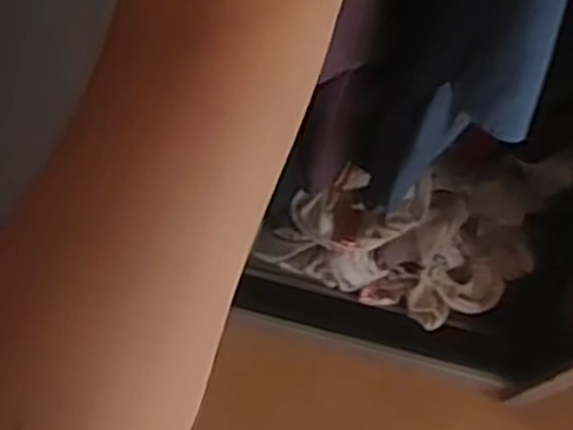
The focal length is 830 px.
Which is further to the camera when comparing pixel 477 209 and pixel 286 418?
pixel 286 418

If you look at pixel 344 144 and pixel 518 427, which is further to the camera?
pixel 518 427

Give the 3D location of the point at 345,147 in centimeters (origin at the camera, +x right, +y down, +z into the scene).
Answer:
(7.3, -8.4, 105.7)

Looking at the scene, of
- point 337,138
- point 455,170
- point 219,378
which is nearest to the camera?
point 337,138

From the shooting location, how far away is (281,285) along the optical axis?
4.698 ft

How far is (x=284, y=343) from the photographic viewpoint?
1441mm

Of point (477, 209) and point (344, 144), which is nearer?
point (344, 144)

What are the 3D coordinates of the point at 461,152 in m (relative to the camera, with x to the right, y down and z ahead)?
(0.257, -0.091, 1.260)

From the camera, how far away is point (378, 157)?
3.383ft

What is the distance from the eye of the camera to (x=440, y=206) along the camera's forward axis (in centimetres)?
127.0

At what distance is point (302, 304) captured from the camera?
56.67 inches

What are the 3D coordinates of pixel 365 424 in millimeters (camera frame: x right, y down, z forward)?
(136, 364, 1456)

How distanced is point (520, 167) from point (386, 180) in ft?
0.984

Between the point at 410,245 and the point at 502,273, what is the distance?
0.155 meters

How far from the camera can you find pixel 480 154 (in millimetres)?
1260

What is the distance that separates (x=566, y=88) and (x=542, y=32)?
1.874ft

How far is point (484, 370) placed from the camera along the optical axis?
144.4 cm

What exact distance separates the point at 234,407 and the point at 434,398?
0.346 metres

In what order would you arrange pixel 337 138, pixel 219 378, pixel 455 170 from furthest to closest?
pixel 219 378 → pixel 455 170 → pixel 337 138

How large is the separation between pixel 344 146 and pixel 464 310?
40.0cm

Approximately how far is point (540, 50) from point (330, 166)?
43.1 cm

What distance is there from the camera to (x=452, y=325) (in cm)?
144.5

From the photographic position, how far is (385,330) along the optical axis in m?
1.462
